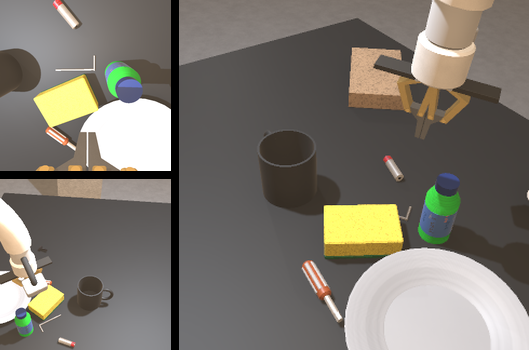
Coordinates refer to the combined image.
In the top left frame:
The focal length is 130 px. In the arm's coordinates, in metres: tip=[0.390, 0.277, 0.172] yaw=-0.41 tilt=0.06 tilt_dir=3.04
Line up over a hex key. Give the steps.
Hex key: pixel (80, 69)
Where the gripper would land: (93, 79)
Gap right in the picture ≈ -0.024 m
Gap up in the picture ≈ 0.019 m
Picture right, in the arm's axes = (cos(yaw), sin(yaw)) = (cos(-0.41), sin(-0.41)) = (0.917, -0.399)
Picture up, in the arm's axes = (-sin(yaw), cos(yaw)) = (0.399, 0.917)
Move = gap right × picture right + gap up × picture up = -0.024 × (0.917, -0.399) + 0.019 × (0.399, 0.917) = (-0.014, 0.027) m
Goal = tip + move = (0.390, 0.277) + (-0.014, 0.027) = (0.376, 0.304) m
Distance to move = √((-0.014)² + 0.027²) = 0.030 m
Lined up to begin with (within 0.02 m)? 0.030 ≥ 0.02, so no
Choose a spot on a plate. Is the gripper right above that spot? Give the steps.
Plate: pixel (138, 135)
Where the gripper would land: (93, 79)
Gap right in the picture ≈ 0.101 m
Gap up in the picture ≈ -0.121 m
Picture right, in the arm's axes = (cos(yaw), sin(yaw)) = (cos(-0.41), sin(-0.41)) = (0.917, -0.399)
Picture up, in the arm's axes = (-sin(yaw), cos(yaw)) = (0.399, 0.917)
Move = gap right × picture right + gap up × picture up = 0.101 × (0.917, -0.399) + (-0.121) × (0.399, 0.917) = (0.044, -0.151) m
Goal = tip + move = (0.390, 0.277) + (0.044, -0.151) = (0.434, 0.126) m
Distance to move = √(0.044² + (-0.151)²) = 0.157 m
Lined up (within 0.02 m)? 0.157 ≥ 0.02, so no
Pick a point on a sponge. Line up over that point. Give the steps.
Sponge: pixel (67, 101)
Where the gripper would land: (93, 79)
Gap right in the picture ≈ -0.045 m
Gap up in the picture ≈ -0.033 m
Picture right, in the arm's axes = (cos(yaw), sin(yaw)) = (cos(-0.41), sin(-0.41)) = (0.917, -0.399)
Picture up, in the arm's axes = (-sin(yaw), cos(yaw)) = (0.399, 0.917)
Move = gap right × picture right + gap up × picture up = -0.045 × (0.917, -0.399) + (-0.033) × (0.399, 0.917) = (-0.054, -0.012) m
Goal = tip + move = (0.390, 0.277) + (-0.054, -0.012) = (0.336, 0.265) m
Distance to move = √((-0.054)² + (-0.012)²) = 0.055 m
Lined up to begin with (within 0.02 m)? 0.055 ≥ 0.02, so no
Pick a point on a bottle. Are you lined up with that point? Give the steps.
Bottle: pixel (123, 82)
Where the gripper would land: (93, 79)
Gap right in the picture ≈ 0.037 m
Gap up in the picture ≈ 0.025 m (measured parallel to the ground, though from here the point appears below the landing spot)
Picture right, in the arm's axes = (cos(yaw), sin(yaw)) = (cos(-0.41), sin(-0.41)) = (0.917, -0.399)
Picture up, in the arm's axes = (-sin(yaw), cos(yaw)) = (0.399, 0.917)
Move = gap right × picture right + gap up × picture up = 0.037 × (0.917, -0.399) + 0.025 × (0.399, 0.917) = (0.044, 0.008) m
Goal = tip + move = (0.390, 0.277) + (0.044, 0.008) = (0.434, 0.285) m
Distance to move = √(0.044² + 0.008²) = 0.045 m
Lined up (within 0.02 m)? 0.045 ≥ 0.02, so no
